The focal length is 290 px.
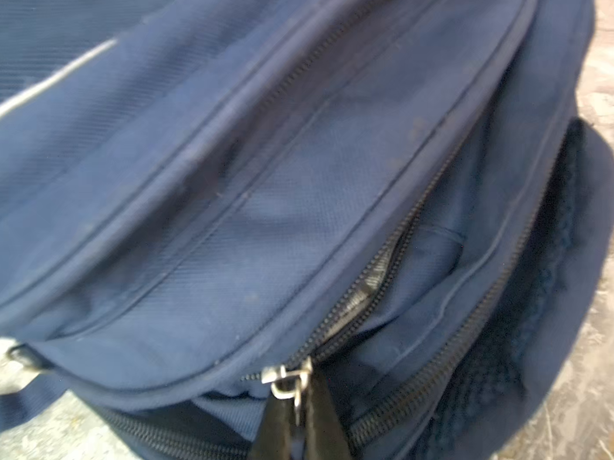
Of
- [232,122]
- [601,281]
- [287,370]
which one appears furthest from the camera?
[601,281]

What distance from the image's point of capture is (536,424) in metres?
0.133

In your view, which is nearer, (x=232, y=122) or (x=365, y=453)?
(x=232, y=122)

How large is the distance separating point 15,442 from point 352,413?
22.8cm

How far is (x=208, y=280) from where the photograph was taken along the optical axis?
67 millimetres

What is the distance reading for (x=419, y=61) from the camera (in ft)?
0.261

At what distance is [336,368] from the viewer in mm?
97

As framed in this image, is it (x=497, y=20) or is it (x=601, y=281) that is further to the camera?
(x=601, y=281)

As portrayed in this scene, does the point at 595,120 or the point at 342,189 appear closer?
the point at 342,189

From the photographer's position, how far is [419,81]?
7.8 centimetres

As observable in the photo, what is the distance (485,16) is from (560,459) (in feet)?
0.531

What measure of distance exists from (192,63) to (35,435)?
0.792ft

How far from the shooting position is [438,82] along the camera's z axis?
0.079 meters

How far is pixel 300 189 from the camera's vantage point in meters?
0.069

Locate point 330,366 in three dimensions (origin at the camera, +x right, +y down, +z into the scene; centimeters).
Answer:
(0.7, 4.2, 9.8)

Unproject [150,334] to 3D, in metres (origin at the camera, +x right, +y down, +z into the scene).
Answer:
(-0.037, 0.023, 0.069)

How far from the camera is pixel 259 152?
2.61 inches

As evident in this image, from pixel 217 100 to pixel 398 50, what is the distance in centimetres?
5.2

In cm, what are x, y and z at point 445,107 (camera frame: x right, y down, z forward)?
(3.7, -3.1, 7.9)

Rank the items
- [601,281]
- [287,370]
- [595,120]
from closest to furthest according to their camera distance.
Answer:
1. [287,370]
2. [601,281]
3. [595,120]

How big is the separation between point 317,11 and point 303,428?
9.2 cm

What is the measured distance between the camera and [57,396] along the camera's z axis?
0.604 ft

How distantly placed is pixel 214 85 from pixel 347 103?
3.3cm
